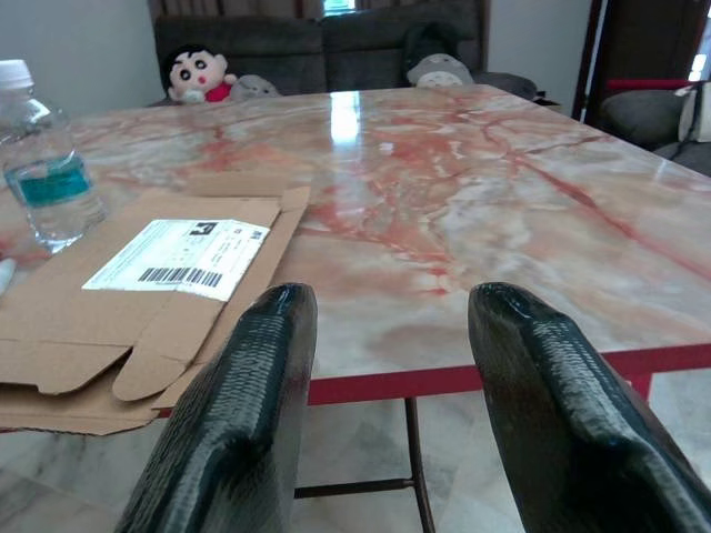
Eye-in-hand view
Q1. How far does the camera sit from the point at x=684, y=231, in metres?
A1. 0.338 m

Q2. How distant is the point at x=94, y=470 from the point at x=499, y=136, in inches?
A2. 42.7 in

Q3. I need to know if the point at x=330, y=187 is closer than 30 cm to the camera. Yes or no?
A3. No

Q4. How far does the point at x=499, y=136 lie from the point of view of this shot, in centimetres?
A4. 60.6 cm

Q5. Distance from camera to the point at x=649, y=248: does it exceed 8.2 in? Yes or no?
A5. Yes

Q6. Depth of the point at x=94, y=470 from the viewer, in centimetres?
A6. 100.0 cm

